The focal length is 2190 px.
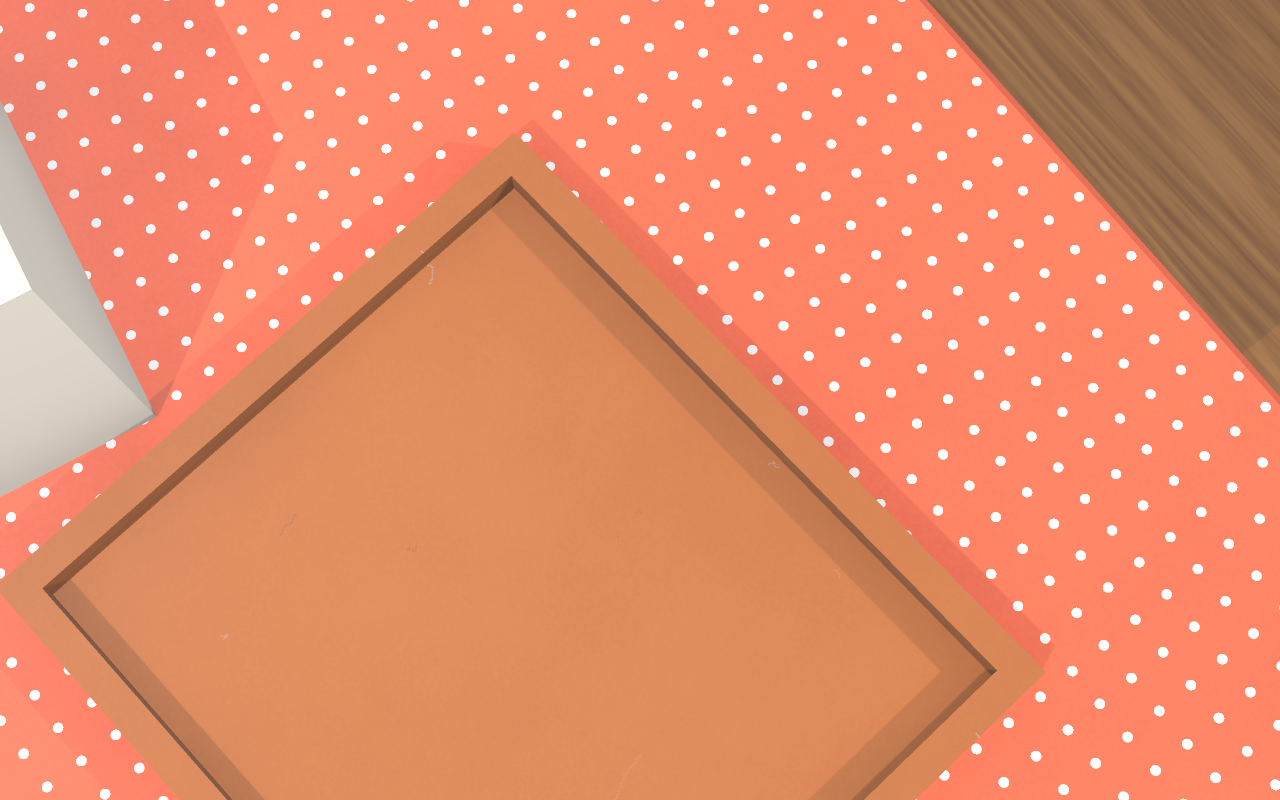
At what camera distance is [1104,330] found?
0.44 meters

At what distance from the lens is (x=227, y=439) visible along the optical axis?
43.5 centimetres

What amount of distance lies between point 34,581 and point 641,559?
11.7cm

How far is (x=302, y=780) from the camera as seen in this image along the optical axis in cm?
41.9

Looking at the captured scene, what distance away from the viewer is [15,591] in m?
0.42

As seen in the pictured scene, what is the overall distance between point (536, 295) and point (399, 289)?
0.091ft

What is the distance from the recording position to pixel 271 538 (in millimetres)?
430

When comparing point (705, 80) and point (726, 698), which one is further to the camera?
point (705, 80)

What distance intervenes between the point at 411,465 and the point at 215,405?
0.131 ft

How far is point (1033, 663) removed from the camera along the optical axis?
0.41 m

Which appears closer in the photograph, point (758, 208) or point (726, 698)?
point (726, 698)

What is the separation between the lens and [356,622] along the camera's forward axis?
42.6 centimetres

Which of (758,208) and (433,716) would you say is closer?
(433,716)

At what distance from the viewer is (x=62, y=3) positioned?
1.519 ft

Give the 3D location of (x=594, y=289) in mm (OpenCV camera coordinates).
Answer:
(-9, -22, 442)

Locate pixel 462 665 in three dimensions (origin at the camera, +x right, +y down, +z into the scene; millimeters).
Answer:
(-34, 51, 424)

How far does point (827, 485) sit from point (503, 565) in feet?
0.21

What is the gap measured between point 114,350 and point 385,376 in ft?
0.17

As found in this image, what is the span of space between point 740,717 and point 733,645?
0.046ft

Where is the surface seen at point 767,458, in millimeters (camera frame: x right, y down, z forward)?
(25, 12, 432)

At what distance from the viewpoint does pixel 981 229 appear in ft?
1.46
